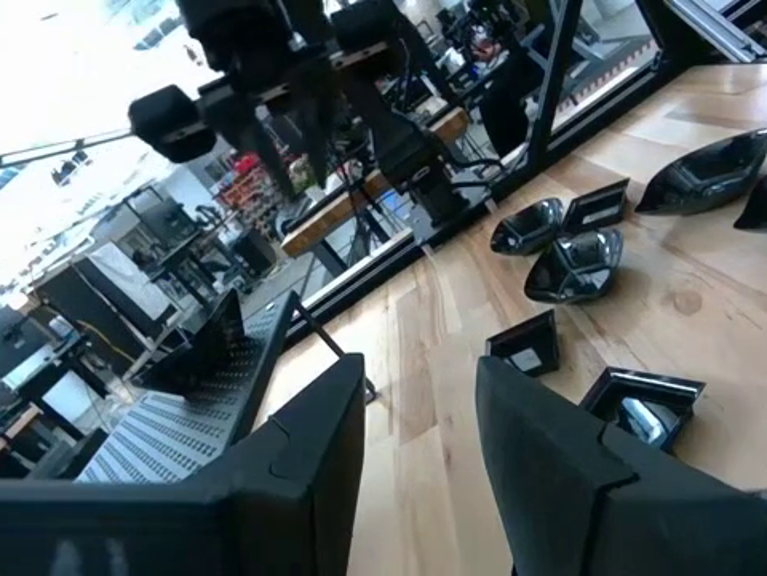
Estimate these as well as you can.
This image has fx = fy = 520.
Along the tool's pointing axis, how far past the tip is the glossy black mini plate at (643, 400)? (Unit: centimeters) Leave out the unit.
16.1

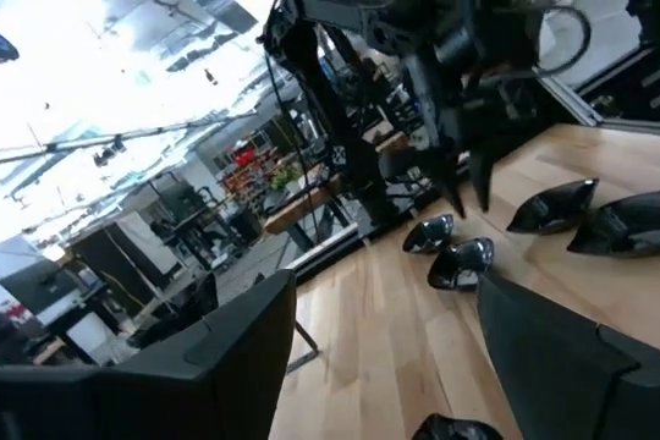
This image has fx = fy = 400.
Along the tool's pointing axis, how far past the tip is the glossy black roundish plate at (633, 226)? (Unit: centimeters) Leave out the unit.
24.5

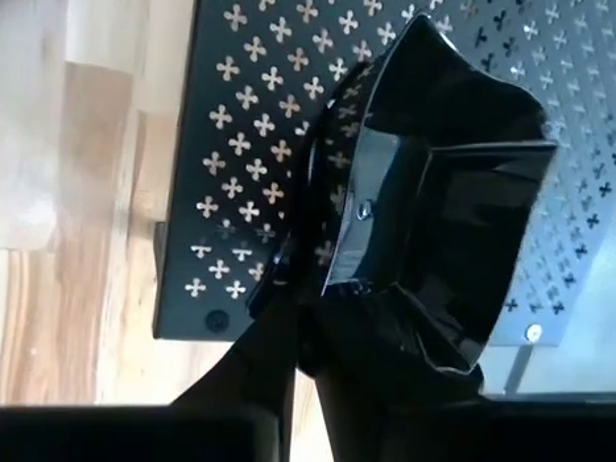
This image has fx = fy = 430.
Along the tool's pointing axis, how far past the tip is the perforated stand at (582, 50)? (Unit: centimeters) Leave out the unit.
9.8

